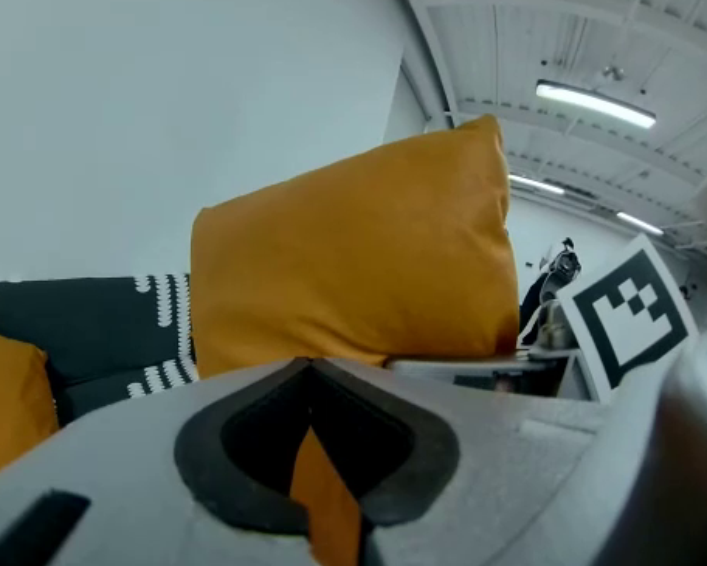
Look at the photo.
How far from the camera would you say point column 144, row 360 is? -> 59.6 centimetres
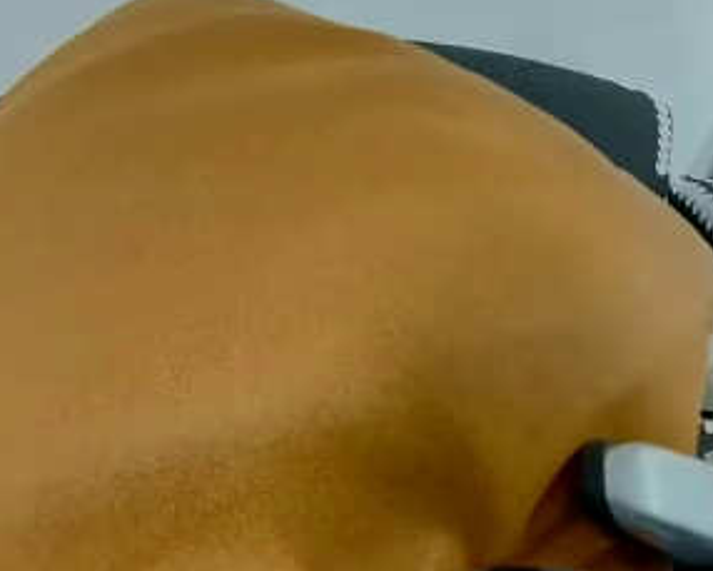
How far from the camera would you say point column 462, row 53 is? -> 35.0 centimetres
